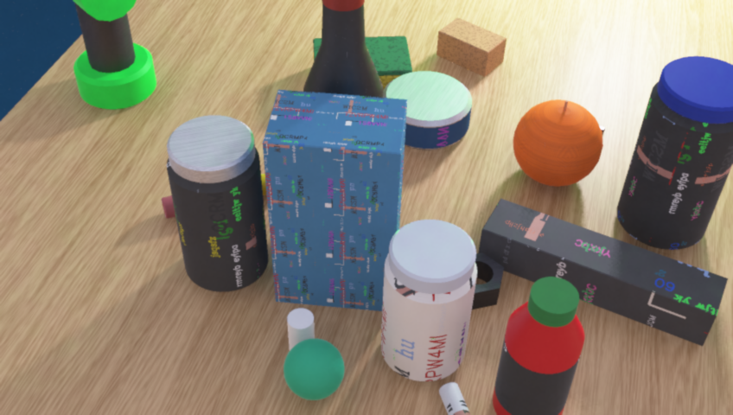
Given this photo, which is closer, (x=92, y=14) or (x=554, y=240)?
(x=554, y=240)

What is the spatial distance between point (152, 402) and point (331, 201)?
0.627 ft

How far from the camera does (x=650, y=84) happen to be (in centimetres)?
91.1

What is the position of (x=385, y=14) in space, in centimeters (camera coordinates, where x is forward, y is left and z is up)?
(99.9, -2.2, 21.8)

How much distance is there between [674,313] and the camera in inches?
26.06

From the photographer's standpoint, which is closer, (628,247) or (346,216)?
(346,216)

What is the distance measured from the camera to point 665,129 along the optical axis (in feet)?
2.185

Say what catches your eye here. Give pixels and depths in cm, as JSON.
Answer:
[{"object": "box", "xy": [471, 47], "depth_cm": 90.4}]

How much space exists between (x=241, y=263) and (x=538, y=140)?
272 mm

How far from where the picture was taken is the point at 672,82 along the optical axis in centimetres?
65.9

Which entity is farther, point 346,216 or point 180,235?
point 180,235

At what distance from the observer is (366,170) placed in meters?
0.589

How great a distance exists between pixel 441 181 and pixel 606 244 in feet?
0.551

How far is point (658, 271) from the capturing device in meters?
0.674

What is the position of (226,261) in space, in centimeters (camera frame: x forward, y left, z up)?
(66.9, 10.6, -4.1)

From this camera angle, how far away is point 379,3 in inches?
40.02

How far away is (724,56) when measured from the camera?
95.0 centimetres

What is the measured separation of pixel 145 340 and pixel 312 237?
0.497 feet
